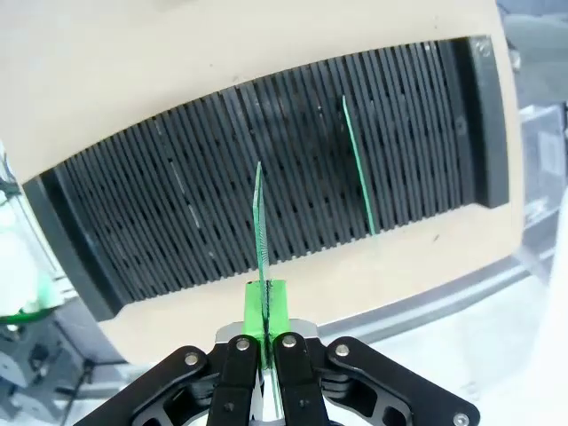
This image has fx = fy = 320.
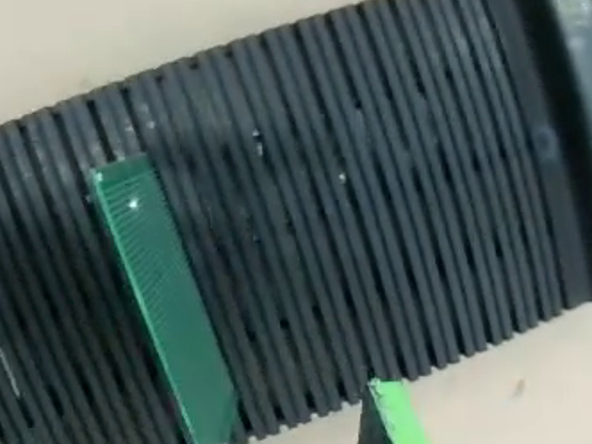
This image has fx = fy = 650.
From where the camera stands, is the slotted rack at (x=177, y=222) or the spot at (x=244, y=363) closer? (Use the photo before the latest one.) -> The spot at (x=244, y=363)
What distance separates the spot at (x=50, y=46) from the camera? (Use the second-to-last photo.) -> 23.8 cm
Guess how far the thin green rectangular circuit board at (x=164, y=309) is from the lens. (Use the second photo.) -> 22.6 cm
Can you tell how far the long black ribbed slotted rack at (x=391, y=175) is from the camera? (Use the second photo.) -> 29.2 cm
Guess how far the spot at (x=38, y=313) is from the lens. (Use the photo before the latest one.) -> 51.0 cm
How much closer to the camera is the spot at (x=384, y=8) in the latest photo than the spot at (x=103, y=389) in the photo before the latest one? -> 137.4 cm
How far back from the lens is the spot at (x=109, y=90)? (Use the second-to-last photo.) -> 26.6 cm
